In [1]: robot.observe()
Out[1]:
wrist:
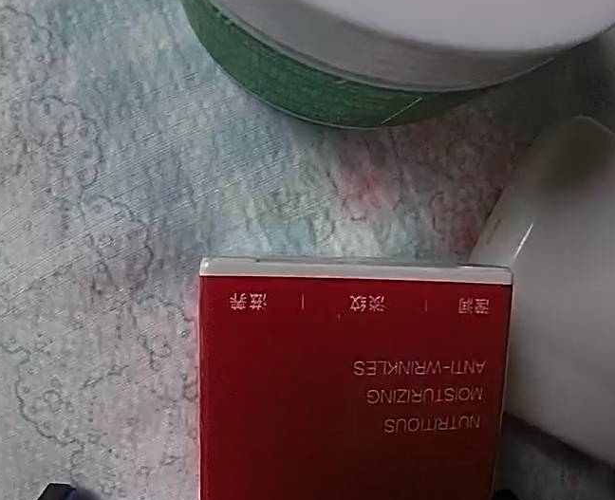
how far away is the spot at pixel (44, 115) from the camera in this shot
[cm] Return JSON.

{"estimate_cm": 13.2}

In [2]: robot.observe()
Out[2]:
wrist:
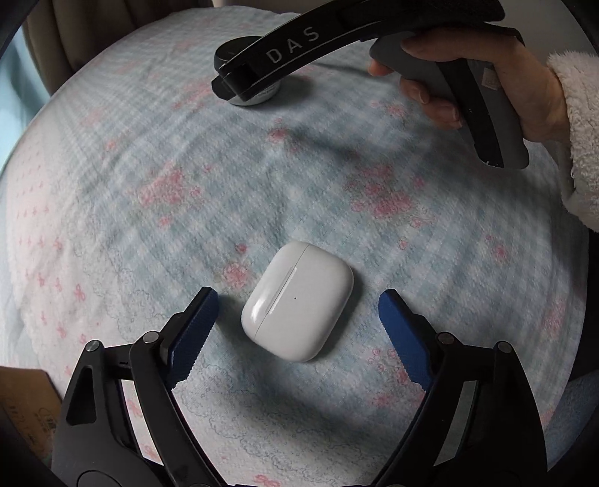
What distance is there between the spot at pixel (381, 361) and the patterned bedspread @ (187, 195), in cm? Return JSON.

{"estimate_cm": 18.6}

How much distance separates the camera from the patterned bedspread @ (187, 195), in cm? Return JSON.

{"estimate_cm": 16.3}

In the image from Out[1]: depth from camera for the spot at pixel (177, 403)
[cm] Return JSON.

{"estimate_cm": 13.8}

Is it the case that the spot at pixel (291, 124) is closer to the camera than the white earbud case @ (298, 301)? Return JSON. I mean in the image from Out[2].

{"estimate": false}

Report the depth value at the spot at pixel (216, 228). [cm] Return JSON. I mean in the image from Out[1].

{"estimate_cm": 13.9}

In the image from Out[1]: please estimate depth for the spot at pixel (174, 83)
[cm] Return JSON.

{"estimate_cm": 13.9}

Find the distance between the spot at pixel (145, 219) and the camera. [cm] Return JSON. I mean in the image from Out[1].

{"estimate_cm": 13.7}

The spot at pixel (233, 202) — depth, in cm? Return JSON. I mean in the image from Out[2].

{"estimate_cm": 16.4}

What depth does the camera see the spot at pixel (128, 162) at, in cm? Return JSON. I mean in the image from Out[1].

{"estimate_cm": 13.6}

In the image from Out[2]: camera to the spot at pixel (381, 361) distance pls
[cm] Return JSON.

{"estimate_cm": 13.0}

